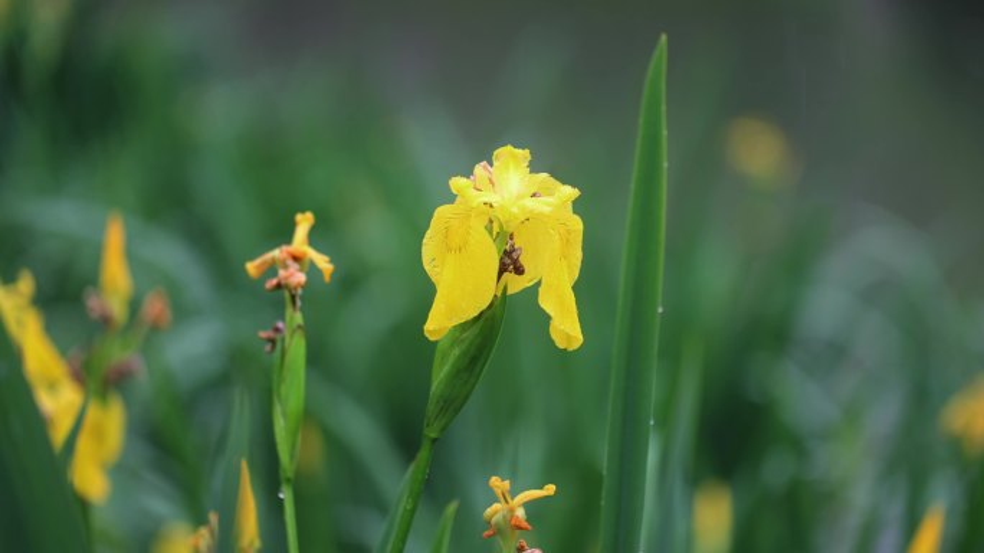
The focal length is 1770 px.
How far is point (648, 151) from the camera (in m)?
0.677
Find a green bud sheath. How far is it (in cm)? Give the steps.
Pixel: (289, 390)
Opposite edges: (285, 475), (289, 301)
Apparent size = sqrt((289 - 285)^2 + (475 - 301)^2) = 174 px
Actual size: about 6.7 cm
Distance = focal length * actual size / apparent size = 1770 * 6.7 / 174 = 68.2 cm
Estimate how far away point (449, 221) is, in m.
0.645
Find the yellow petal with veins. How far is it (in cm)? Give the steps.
Pixel: (563, 284)
Opposite edges: (561, 347), (566, 215)
Apparent size = sqrt((566 - 561)^2 + (347 - 215)^2) = 132 px
Actual size: about 4.8 cm
Distance = focal length * actual size / apparent size = 1770 * 4.8 / 132 = 64.4 cm
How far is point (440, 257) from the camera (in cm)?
64.9
